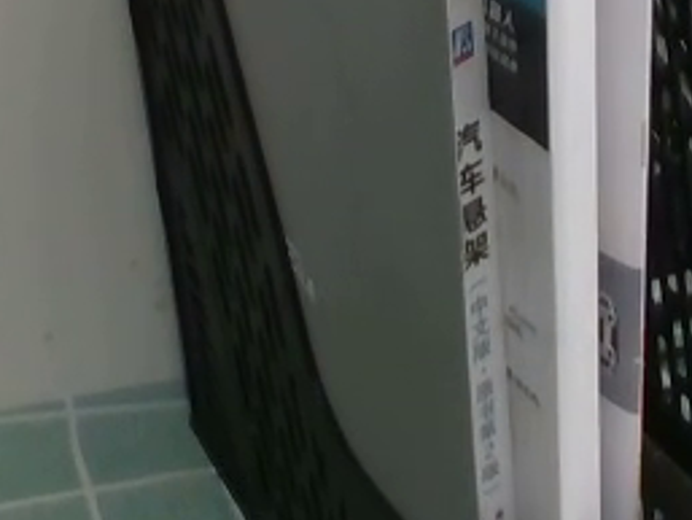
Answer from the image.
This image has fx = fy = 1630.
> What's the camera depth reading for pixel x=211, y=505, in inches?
Its depth is about 23 inches.
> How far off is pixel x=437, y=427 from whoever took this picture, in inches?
Close to 16 inches.
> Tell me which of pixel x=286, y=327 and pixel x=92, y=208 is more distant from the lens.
Pixel x=92, y=208 lies farther out.
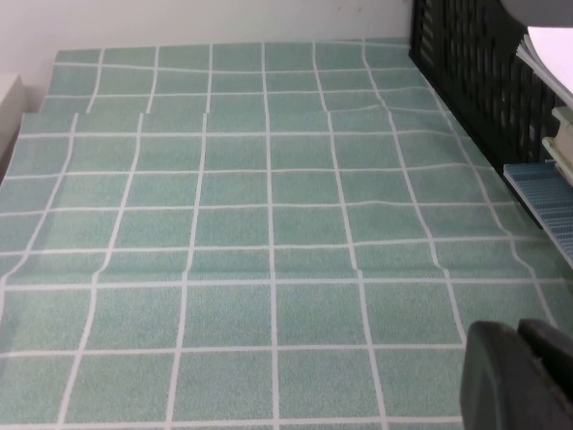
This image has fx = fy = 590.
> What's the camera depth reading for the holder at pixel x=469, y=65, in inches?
Its depth is about 17 inches.
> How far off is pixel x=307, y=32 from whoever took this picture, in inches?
Close to 22 inches.
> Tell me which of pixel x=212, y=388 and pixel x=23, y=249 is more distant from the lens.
Pixel x=23, y=249 lies farther out.
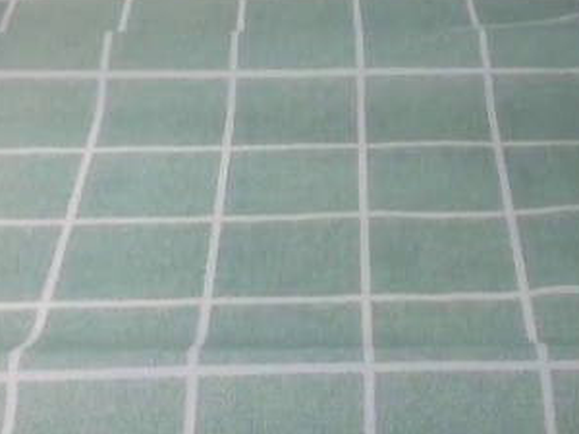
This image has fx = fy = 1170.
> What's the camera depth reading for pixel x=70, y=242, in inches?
Its depth is about 15 inches.
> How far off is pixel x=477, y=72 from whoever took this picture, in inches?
Close to 17 inches.
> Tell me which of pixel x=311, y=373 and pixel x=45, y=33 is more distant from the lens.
Pixel x=45, y=33 lies farther out.
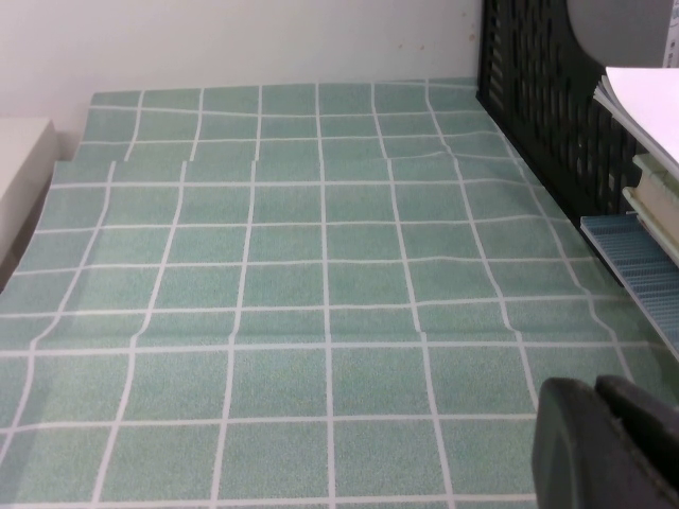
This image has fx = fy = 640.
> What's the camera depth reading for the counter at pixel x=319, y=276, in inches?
Its depth is about 15 inches.
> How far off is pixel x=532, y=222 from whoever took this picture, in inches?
Close to 16 inches.
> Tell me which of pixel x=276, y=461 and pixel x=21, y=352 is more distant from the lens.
Pixel x=21, y=352 lies farther out.
